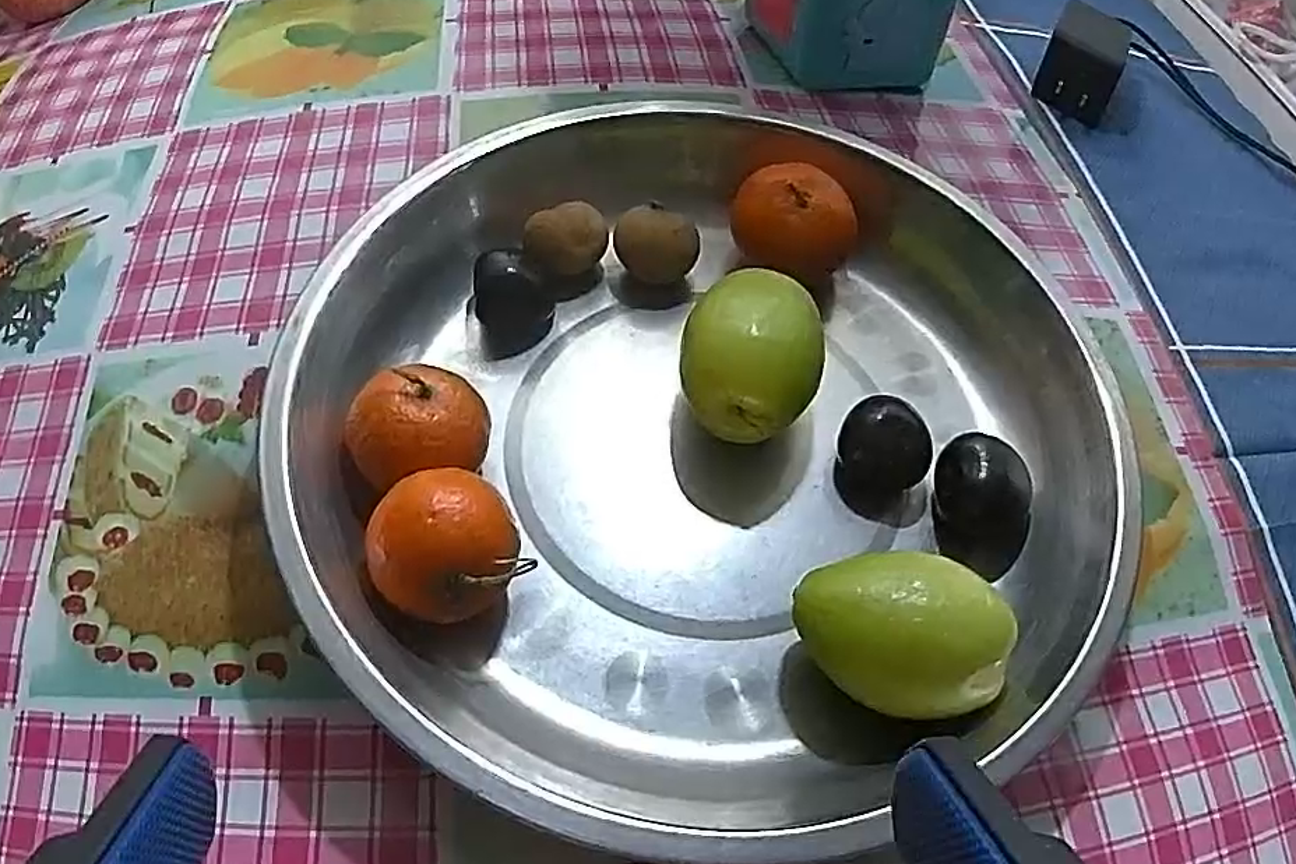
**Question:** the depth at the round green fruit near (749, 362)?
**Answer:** That's 20.9 centimetres.

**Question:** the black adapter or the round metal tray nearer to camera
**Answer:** That's the round metal tray.

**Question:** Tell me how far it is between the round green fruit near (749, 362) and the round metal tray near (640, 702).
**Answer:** It comes to 8.8 centimetres.

